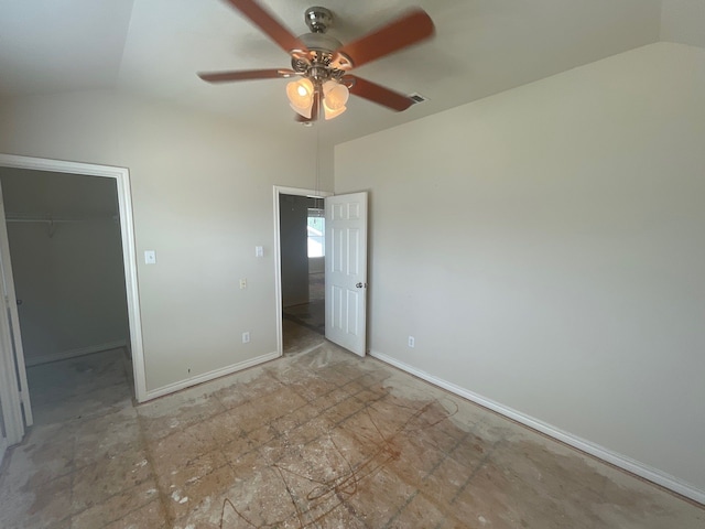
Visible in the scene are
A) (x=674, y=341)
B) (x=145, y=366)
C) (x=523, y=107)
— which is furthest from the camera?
(x=145, y=366)

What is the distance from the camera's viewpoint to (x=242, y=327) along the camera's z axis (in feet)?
10.3

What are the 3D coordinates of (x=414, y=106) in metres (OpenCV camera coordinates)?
(0.56, -1.42, 2.52)

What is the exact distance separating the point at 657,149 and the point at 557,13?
3.32 ft

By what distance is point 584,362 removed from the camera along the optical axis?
2.01 metres

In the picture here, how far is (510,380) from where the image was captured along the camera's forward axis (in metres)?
2.38

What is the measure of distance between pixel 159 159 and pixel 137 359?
180cm

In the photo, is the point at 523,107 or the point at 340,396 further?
the point at 340,396

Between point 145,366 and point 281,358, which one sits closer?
point 145,366

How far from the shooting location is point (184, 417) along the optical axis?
93.4 inches

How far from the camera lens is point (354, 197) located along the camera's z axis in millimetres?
3342

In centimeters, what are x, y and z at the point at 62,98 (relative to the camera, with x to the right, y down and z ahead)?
(-212, -121, 205)

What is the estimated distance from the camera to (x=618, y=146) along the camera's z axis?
1.79 m

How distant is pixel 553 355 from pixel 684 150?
1.49 metres

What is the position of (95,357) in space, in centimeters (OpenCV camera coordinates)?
(-312, 113, 341)

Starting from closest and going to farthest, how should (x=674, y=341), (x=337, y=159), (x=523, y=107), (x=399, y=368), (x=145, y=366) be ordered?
(x=674, y=341)
(x=523, y=107)
(x=145, y=366)
(x=399, y=368)
(x=337, y=159)

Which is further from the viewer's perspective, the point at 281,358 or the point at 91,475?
the point at 281,358

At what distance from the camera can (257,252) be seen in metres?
3.19

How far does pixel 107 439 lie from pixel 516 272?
134 inches

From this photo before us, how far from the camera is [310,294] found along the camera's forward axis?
6.62 m

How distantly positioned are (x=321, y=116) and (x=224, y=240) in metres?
1.60

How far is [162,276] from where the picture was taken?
2.59 metres

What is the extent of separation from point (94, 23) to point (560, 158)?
2.87 m
